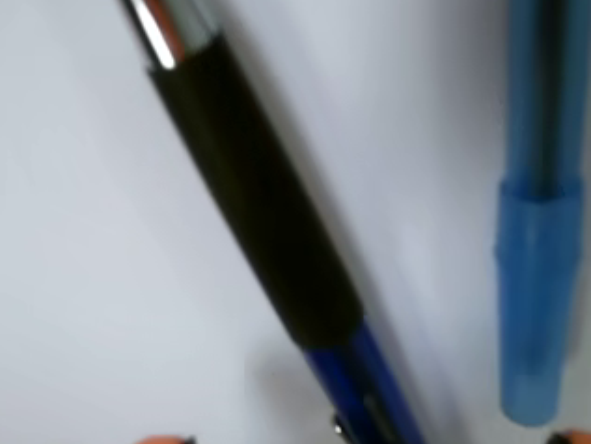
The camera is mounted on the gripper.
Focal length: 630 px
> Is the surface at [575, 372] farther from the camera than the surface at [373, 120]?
yes
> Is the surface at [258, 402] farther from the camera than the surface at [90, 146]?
yes
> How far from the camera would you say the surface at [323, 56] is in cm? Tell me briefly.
The surface at [323, 56] is at a depth of 7.2 centimetres.
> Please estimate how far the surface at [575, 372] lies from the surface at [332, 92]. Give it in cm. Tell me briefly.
The surface at [332, 92] lies at a distance from the surface at [575, 372] of about 6.5 centimetres.
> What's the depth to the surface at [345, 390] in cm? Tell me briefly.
The distance between the lens and the surface at [345, 390] is 8.8 centimetres.
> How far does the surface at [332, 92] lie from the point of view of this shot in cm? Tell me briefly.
The surface at [332, 92] sits 7.4 centimetres from the camera.
